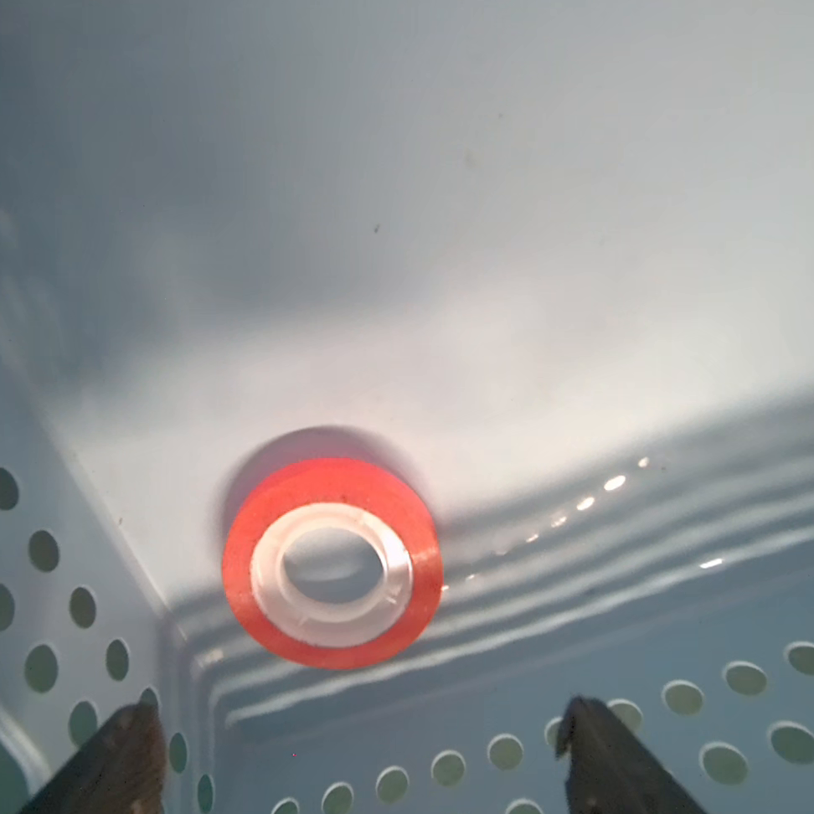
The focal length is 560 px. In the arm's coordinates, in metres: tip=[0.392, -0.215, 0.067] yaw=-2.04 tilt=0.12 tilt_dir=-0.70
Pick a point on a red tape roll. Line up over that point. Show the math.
Red tape roll: pixel (335, 480)
Going straight down, the gripper lands at: (363, 534)
Error right in the image ≈ -0.007 m
Error up in the image ≈ 0.014 m
Image right, in the arm's axes = (cos(yaw), sin(yaw)) = (cos(-2.04), sin(-2.04)) = (-0.452, -0.892)
Image up, in the arm's axes = (-sin(yaw), cos(yaw)) = (0.892, -0.452)
Move = error right × image right + error up × image up = -0.007 × (-0.452, -0.892) + 0.014 × (0.892, -0.452) = (0.016, 0.000) m
Goal = tip + move = (0.392, -0.215) + (0.016, 0.000) = (0.408, -0.215) m
Length of the move = √(0.016² + 0.000²) = 0.016 m
Already lined up (within 0.02 m)? 0.016 < 0.02, so yes
